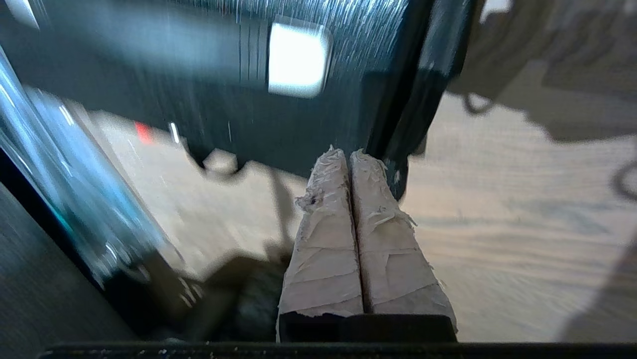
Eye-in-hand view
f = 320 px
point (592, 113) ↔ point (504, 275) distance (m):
0.223
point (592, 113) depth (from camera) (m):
0.261
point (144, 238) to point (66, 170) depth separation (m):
0.115
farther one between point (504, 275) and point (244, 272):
point (244, 272)
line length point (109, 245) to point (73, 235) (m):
0.064
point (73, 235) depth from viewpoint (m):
0.605
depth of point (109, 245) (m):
0.643
